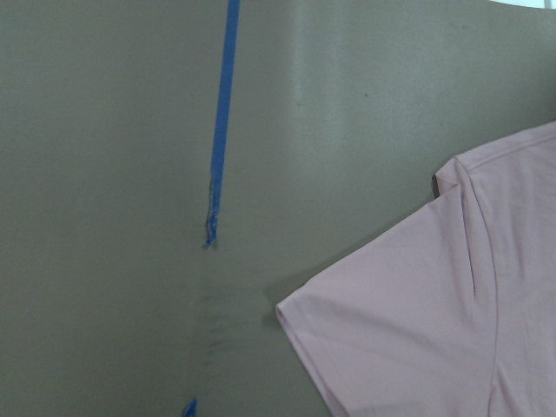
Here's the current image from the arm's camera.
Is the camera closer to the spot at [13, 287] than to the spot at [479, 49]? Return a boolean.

true

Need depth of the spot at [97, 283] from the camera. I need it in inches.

11.9 inches

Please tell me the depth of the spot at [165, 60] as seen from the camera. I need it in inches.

13.4 inches

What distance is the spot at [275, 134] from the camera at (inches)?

13.5 inches

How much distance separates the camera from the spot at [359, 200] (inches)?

13.6 inches

